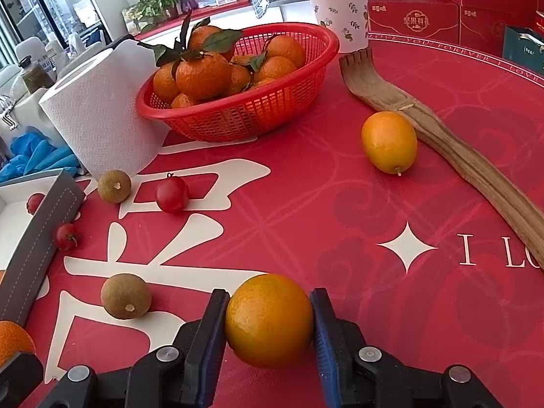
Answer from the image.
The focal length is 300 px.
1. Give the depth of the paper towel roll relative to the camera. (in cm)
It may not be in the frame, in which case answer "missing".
19.4 cm
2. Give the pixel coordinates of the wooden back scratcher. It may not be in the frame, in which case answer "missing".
[510, 204]
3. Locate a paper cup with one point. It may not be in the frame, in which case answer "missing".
[338, 11]
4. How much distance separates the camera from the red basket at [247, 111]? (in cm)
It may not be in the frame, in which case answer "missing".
18.3 cm
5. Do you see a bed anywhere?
no
